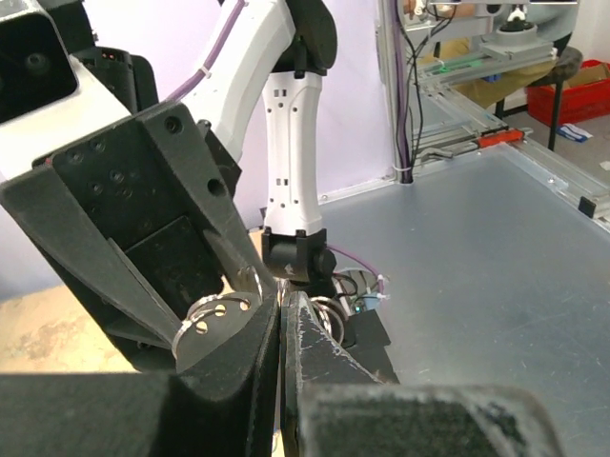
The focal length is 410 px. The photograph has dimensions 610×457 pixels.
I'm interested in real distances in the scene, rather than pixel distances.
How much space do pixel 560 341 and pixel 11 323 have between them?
0.873 metres

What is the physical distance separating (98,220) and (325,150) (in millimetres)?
675

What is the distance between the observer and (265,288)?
16.2cm

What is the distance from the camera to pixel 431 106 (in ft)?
3.587

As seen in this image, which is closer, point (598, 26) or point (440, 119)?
point (440, 119)

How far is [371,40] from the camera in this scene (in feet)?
2.315

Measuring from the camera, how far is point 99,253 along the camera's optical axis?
0.500ft

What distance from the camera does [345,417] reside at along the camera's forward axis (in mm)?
31

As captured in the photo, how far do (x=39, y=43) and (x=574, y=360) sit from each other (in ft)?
1.860

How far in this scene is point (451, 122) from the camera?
995mm

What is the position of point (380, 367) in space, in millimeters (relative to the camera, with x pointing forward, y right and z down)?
(511, 96, 174)

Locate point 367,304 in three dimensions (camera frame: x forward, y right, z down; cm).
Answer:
(59.6, 9.1, 11.0)

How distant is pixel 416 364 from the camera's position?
0.506 m

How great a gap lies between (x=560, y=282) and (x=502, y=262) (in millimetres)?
81

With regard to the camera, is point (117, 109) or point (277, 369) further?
point (117, 109)

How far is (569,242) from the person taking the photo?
620 mm

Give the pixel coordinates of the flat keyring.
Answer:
(217,321)

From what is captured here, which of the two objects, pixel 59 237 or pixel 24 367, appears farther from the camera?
pixel 24 367
